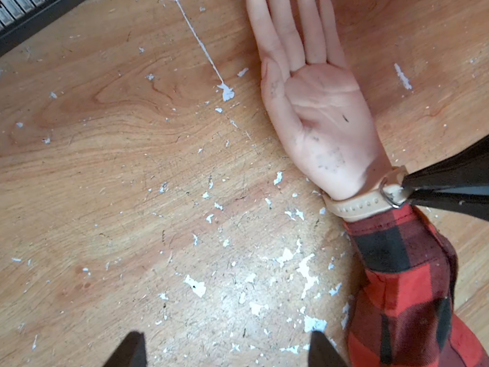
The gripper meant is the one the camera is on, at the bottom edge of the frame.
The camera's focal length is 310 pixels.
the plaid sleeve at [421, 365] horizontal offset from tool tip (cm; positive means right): 14.3
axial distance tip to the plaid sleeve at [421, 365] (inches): 3.1
